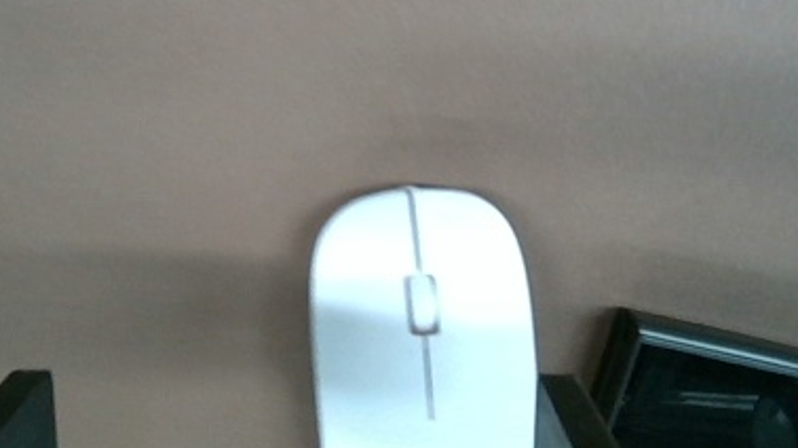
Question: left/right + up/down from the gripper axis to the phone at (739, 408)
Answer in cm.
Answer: right 12 and down 3

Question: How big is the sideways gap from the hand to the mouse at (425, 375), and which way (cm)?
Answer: right 3

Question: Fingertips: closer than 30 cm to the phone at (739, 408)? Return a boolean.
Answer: true

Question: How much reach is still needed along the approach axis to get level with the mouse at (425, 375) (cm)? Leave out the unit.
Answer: 4

